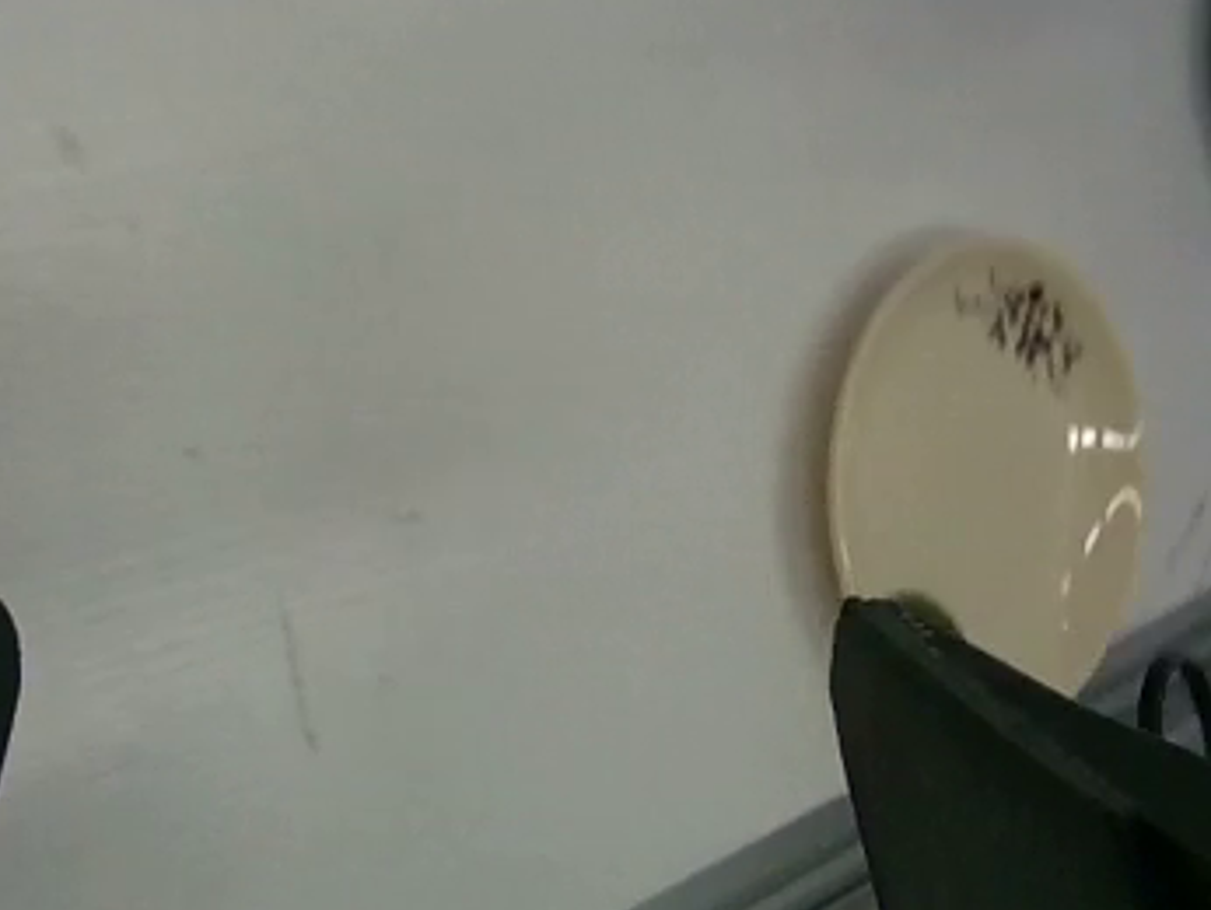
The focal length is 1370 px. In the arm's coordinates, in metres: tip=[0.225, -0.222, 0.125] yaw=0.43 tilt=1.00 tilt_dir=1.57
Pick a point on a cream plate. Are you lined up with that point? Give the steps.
Cream plate: at (988, 463)
Where the gripper would land, going straight down: (63, 561)
Error right in the picture ≈ 0.276 m
Error up in the picture ≈ 0.019 m
Picture right, in the arm's axes = (cos(yaw), sin(yaw)) = (cos(0.43), sin(0.43)) = (0.909, 0.417)
Picture up, in the arm's axes = (-sin(yaw), cos(yaw)) = (-0.417, 0.909)
Move = error right × picture right + error up × picture up = 0.276 × (0.909, 0.417) + 0.019 × (-0.417, 0.909) = (0.243, 0.132) m
New position = tip + move = (0.225, -0.222) + (0.243, 0.132) = (0.468, -0.090) m
Distance to move = √(0.243² + 0.132²) = 0.277 m
Lined up (within 0.02 m)? 0.277 ≥ 0.02, so no
